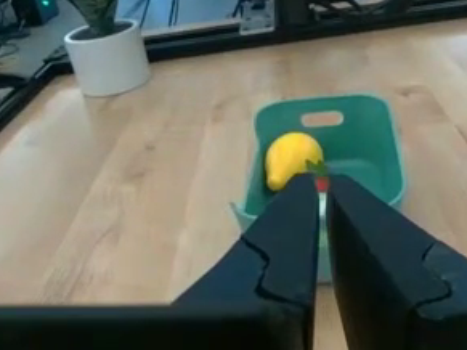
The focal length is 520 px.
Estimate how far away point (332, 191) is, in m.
0.10
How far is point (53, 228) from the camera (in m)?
0.41
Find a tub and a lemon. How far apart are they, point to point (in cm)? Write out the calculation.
Tub: pixel (361, 130), depth: about 42.5 cm
Lemon: pixel (294, 158), depth: about 38.8 cm
Gap in the image plane: about 5.9 cm
Depth gap = 42.5 - 38.8 = 3.7 cm
Total distance = sqrt(gap in the image plane^2 + depth gap^2) = sqrt(5.9^2 + 3.7^2) = 7.0 cm
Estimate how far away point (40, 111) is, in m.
0.63
